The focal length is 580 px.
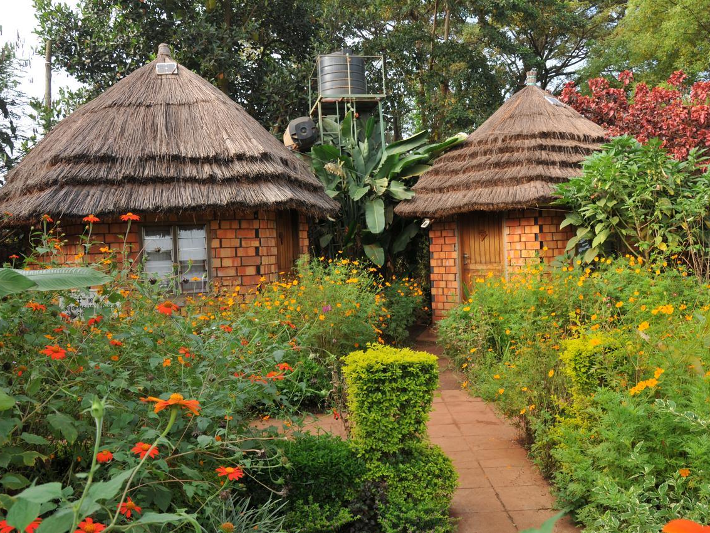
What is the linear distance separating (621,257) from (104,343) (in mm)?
6760

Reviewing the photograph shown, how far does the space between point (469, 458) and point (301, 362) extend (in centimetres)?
171

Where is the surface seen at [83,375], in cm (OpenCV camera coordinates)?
(-113, 45, 246)

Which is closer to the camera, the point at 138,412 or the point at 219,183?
the point at 138,412

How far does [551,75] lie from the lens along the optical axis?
20.8m

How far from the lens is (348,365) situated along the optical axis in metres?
3.56

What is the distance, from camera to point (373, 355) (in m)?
3.48

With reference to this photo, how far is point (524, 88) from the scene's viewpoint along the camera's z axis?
11196mm

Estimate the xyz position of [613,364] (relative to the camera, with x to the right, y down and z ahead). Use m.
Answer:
(1.60, 0.60, 3.59)

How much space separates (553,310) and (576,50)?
17039mm

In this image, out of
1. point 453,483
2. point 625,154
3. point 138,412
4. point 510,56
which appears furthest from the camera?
point 510,56

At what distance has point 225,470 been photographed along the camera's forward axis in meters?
2.07

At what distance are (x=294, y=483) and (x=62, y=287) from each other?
1.78 meters

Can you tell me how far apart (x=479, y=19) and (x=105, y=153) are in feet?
40.5

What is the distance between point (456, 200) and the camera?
9.49m

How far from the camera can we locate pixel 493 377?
478 centimetres

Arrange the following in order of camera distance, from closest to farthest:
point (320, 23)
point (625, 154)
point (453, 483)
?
point (453, 483) → point (625, 154) → point (320, 23)

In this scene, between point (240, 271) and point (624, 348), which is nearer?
point (624, 348)

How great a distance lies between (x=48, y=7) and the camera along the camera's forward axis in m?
14.3

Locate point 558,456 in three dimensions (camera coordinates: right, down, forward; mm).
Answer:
(1208, 1124, 3450)

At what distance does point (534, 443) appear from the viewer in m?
4.38

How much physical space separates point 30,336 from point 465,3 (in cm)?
1652
